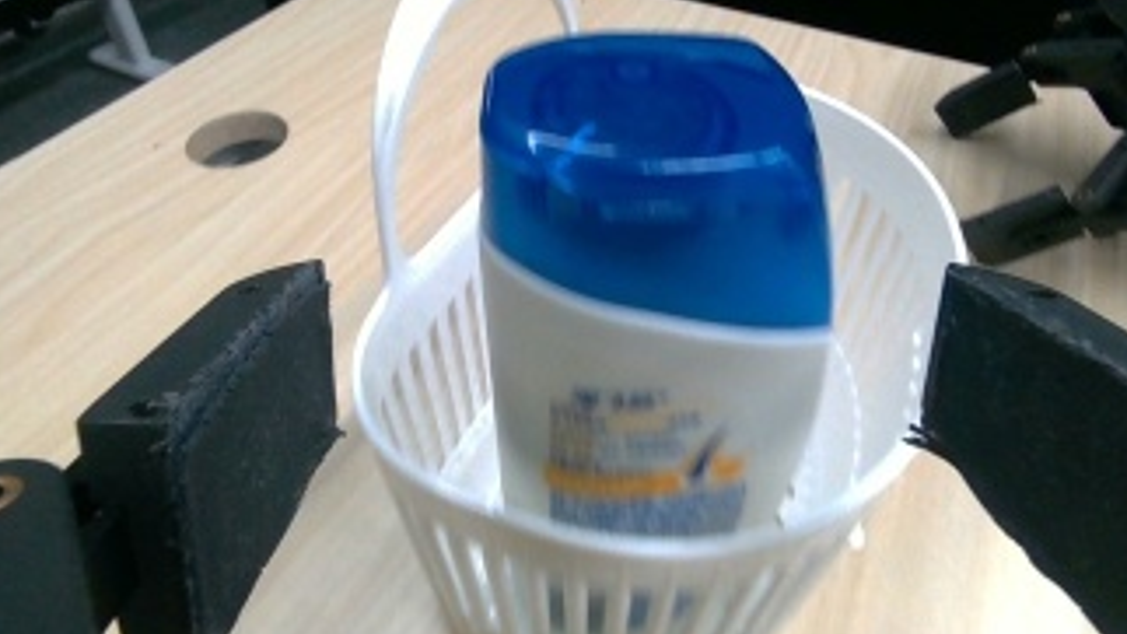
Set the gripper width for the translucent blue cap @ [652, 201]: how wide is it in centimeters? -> Looks like 4.2cm.
